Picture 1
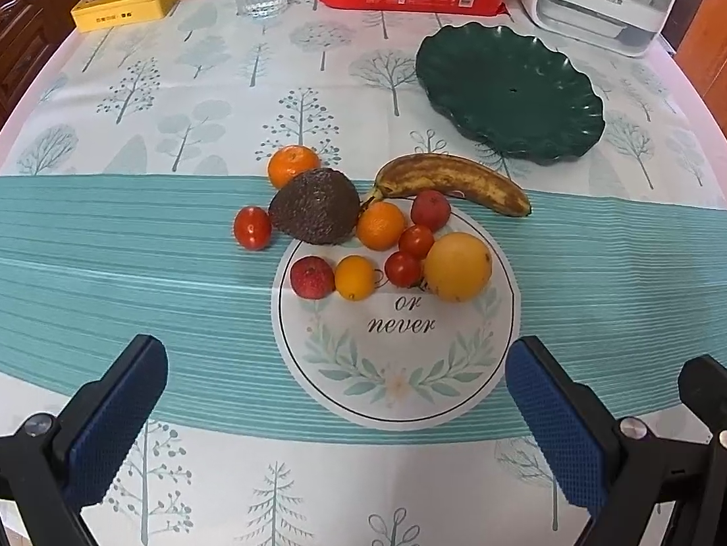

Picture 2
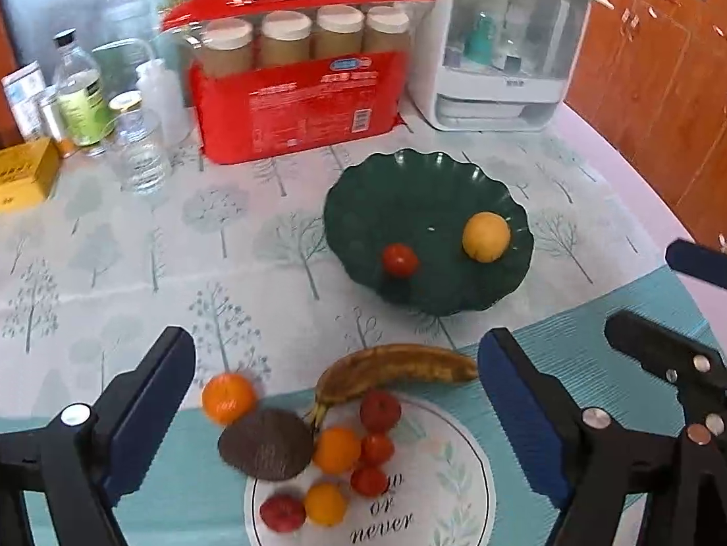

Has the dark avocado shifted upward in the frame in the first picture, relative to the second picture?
Yes
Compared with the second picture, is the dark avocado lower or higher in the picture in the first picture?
Higher
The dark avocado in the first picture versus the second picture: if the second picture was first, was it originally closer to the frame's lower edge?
Yes
